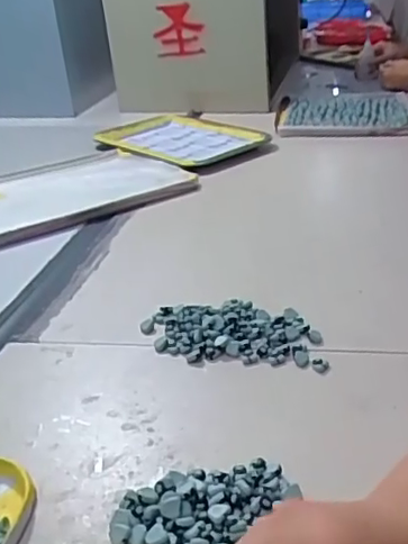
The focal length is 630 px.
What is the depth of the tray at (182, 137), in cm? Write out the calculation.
Endpoints: (94, 136), (270, 138)
True span ≈ 28.2 cm
Span in the image = √((270 - 94)² + (138 - 136)²) = 176 px
Depth = focal length · true span / span in the image = 630 · 28.2 / 176 = 100.9 cm
